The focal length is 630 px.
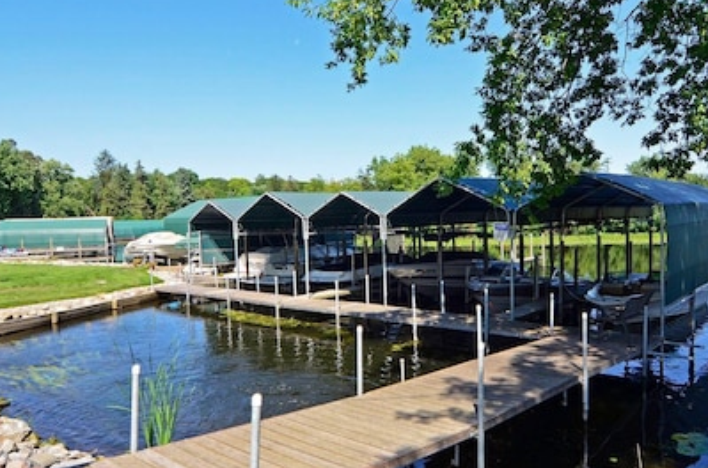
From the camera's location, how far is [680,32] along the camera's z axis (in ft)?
35.4

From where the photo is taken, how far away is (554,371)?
1100 cm

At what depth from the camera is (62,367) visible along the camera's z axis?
16.6 meters

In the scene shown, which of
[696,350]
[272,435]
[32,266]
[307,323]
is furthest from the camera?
[32,266]

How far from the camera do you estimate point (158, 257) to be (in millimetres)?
39442

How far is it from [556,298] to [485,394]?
10.2 m

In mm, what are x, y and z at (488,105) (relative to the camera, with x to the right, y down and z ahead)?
(2214, -2097, 10189)

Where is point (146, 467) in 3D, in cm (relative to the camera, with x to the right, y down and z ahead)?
(-214, 244, 680)

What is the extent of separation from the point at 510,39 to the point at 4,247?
1755 inches

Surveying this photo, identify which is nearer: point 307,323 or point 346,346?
point 346,346

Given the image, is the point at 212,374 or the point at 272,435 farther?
the point at 212,374

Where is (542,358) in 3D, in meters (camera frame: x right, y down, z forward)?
(3.69, 2.46, 12.00)

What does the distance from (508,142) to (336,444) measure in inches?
220

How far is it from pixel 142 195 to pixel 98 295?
5549 centimetres

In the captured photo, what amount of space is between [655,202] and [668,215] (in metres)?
0.37

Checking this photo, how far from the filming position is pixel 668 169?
1075 cm

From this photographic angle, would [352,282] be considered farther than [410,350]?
Yes

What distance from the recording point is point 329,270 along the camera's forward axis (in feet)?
89.4

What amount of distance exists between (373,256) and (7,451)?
20.9 m

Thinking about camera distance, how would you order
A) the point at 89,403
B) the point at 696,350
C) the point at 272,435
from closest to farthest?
the point at 272,435, the point at 89,403, the point at 696,350

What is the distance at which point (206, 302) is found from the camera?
89.1 ft

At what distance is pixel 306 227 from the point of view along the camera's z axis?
73.1 feet

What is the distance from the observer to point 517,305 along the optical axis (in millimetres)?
18381
